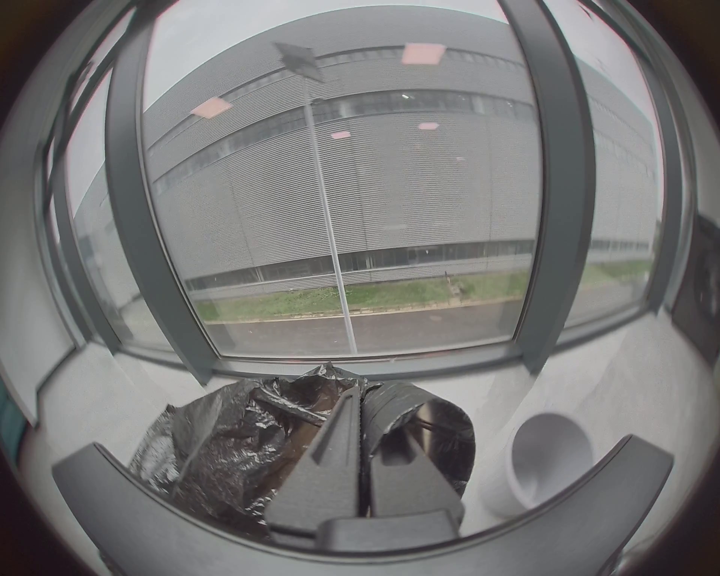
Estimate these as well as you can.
the depth at the spot at <183, 329>?
25.9 inches
Is the spot at <447, 385> or is the spot at <457, 200> the farther one from the camera?
the spot at <447, 385>
Estimate depth: the spot at <233, 129>.
16.3 inches
What is the distance between the camera and the spot at <480, 438>?
17.4 inches
what is distance between the spot at <493, 232> and the spot at <480, 438>
25.3 inches
How far off is the spot at <493, 232> from whoever took this picture?
20.6 inches
From where this photo was taken, how far away is the spot at <335, 256>?
23.2 inches
distance from the spot at <447, 385> to the spot at <335, 256>?
24.0 inches
